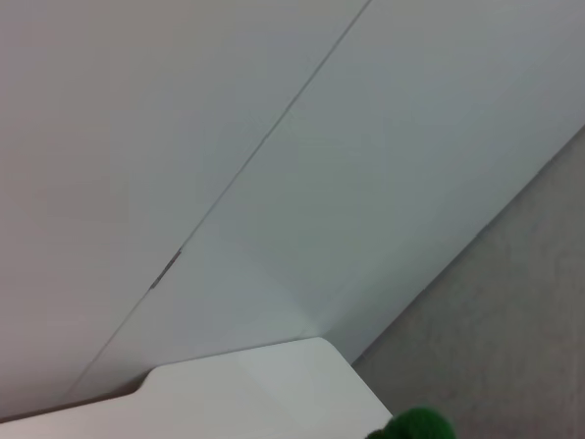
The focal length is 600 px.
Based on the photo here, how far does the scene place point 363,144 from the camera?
1.814 ft

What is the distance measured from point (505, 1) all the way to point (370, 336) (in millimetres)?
730

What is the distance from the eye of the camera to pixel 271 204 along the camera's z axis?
1.710 ft

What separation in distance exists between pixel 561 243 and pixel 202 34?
0.89 m

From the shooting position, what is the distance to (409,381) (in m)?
1.19

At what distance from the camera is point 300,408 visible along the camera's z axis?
720mm

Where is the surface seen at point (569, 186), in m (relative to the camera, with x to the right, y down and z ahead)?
(0.476, -0.057, 1.038)

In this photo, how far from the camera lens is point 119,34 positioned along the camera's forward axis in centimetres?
30.4

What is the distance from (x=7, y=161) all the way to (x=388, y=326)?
0.98 meters

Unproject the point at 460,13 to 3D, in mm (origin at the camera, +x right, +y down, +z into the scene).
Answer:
(139, -170, 499)

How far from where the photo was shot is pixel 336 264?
0.73 m

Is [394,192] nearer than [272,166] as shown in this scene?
No

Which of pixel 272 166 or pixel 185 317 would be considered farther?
pixel 185 317

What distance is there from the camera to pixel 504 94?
0.69 m

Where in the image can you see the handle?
(411, 437)

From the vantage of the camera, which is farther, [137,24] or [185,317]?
[185,317]

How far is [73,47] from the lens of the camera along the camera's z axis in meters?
0.29

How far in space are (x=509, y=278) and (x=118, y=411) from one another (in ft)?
2.58
